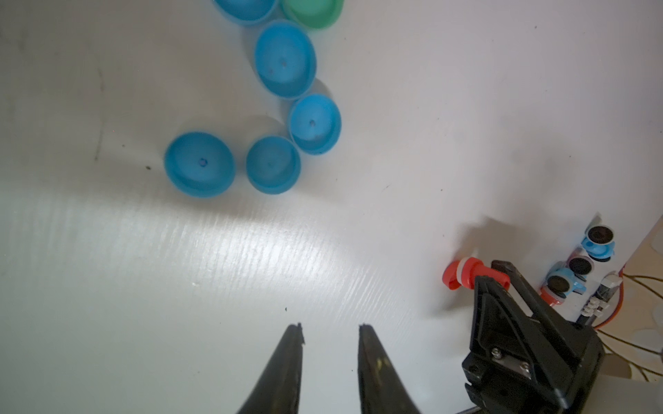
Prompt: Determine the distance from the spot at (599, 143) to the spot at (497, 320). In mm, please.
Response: 214 millimeters

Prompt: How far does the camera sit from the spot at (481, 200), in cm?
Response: 19.7 centimeters

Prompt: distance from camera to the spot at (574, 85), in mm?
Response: 191 millimeters

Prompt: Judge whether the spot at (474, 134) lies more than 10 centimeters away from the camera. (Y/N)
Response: Y

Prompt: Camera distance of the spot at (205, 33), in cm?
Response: 8.6 centimeters

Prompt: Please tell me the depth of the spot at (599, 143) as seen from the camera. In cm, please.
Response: 24.7 centimeters

